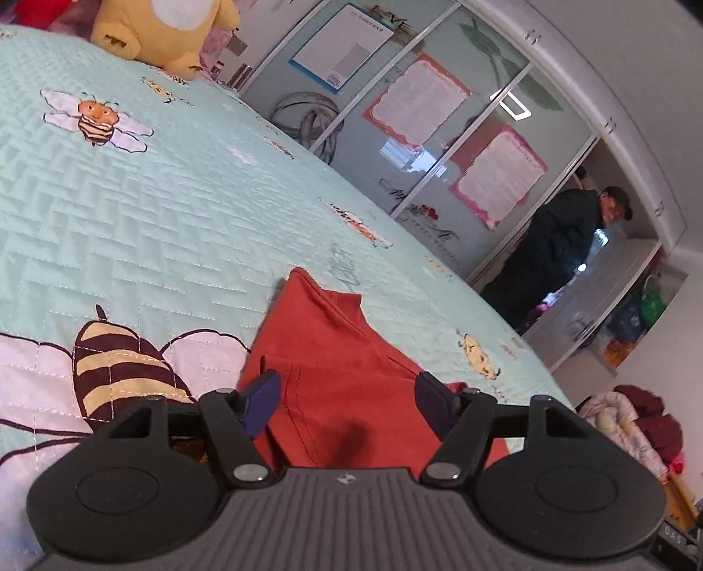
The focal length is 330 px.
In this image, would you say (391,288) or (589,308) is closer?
(391,288)

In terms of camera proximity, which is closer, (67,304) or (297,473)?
(297,473)

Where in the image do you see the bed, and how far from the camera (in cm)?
(175, 211), 20.4 cm

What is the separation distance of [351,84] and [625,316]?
8.714 feet

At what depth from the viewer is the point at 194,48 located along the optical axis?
2.144 ft

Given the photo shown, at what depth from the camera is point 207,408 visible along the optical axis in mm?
83

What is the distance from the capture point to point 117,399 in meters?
0.088

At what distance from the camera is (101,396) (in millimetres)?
84

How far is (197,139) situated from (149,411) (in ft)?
1.292

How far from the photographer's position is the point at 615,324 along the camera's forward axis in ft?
6.432

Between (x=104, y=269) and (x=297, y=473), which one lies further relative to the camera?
(x=104, y=269)

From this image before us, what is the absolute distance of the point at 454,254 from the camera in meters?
2.025

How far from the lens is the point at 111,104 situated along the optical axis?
0.815 ft

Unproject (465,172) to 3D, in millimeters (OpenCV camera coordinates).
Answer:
(746, -784, 1842)

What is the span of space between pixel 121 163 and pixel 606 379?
276.9cm

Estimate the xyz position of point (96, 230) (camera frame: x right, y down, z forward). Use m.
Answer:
(-0.132, -0.035, 0.132)

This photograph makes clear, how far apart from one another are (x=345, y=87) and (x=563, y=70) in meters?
1.557

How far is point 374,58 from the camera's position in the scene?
1644 millimetres
